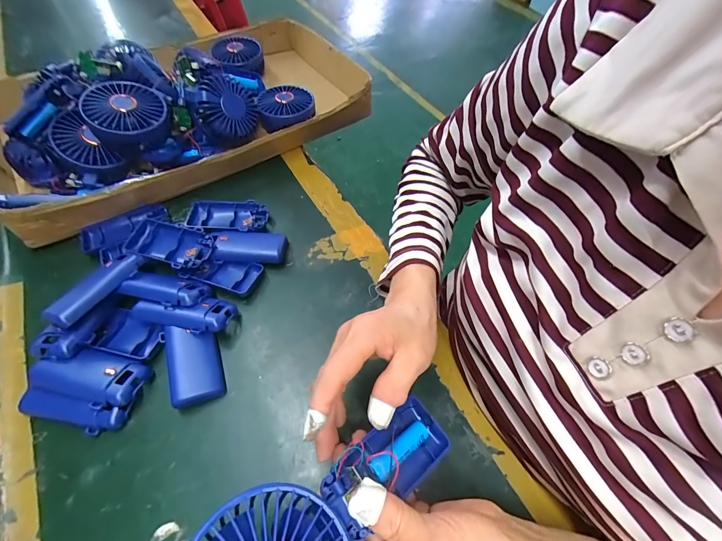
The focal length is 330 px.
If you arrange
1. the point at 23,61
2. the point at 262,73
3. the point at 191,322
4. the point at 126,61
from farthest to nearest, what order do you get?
1. the point at 23,61
2. the point at 262,73
3. the point at 126,61
4. the point at 191,322

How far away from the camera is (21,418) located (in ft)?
0.945

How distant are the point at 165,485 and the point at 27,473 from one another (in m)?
0.114

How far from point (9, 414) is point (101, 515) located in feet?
0.430

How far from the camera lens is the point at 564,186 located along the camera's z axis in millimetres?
197

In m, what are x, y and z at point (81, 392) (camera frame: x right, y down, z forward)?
(-0.240, 0.105, 0.281)

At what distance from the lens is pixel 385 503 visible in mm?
189

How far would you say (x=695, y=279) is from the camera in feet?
0.499

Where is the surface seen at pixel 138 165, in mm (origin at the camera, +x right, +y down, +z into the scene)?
(-301, -143, 442)

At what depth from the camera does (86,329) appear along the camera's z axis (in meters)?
0.307

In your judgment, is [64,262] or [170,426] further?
[64,262]

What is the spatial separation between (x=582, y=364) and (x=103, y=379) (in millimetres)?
372

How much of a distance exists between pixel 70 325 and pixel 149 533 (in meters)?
0.189

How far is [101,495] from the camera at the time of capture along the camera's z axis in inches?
10.25

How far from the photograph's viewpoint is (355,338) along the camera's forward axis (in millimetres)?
217

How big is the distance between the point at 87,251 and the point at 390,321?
373mm

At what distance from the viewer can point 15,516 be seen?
24.9 cm

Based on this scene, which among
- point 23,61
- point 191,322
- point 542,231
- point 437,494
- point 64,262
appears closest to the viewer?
point 542,231

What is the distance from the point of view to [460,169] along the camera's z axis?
0.319 meters

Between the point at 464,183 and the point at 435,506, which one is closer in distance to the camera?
the point at 435,506

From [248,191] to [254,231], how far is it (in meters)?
0.082

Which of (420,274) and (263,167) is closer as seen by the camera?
(420,274)

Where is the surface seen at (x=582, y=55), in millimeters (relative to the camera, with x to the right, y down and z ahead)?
(127, -124, 187)
